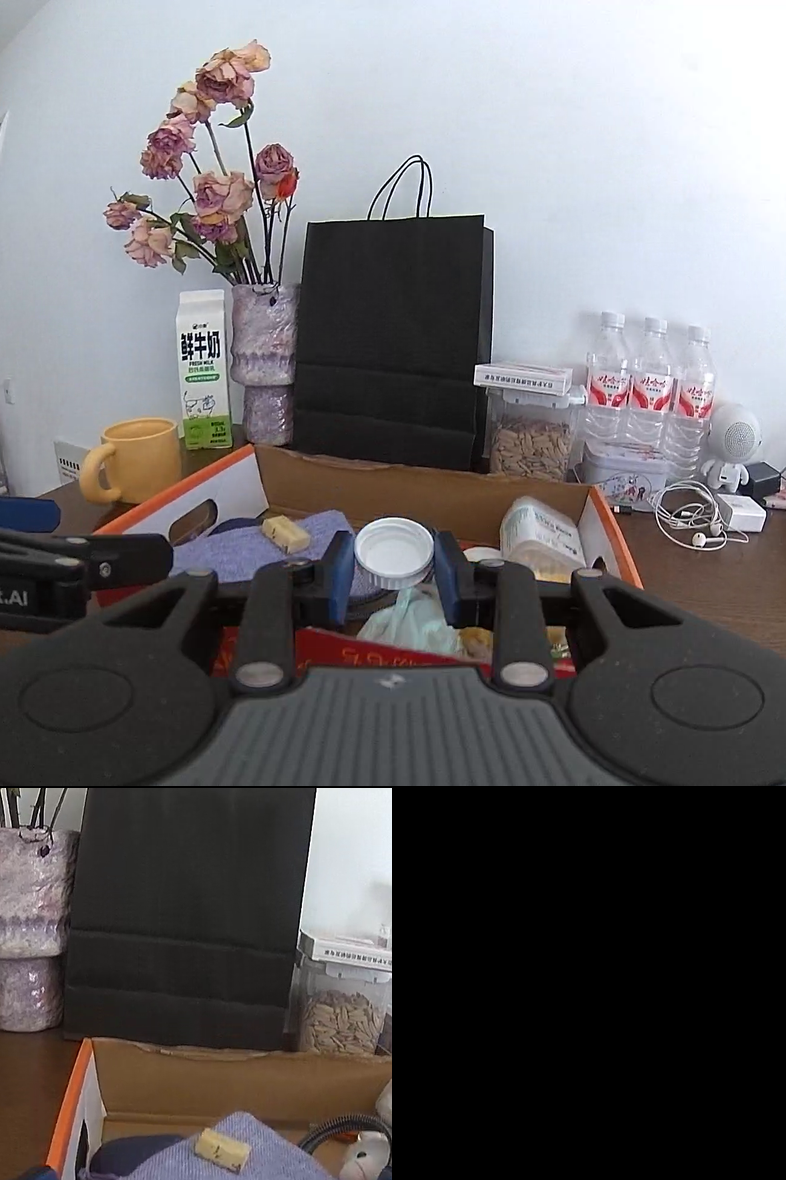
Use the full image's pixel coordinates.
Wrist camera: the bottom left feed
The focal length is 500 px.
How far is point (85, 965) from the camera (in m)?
0.544
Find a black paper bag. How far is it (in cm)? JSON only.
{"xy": [189, 913], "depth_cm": 53.1}
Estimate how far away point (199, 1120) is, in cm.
41.3
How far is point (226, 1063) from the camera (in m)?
0.400
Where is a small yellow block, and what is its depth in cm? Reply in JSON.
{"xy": [223, 1151], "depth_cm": 28.9}
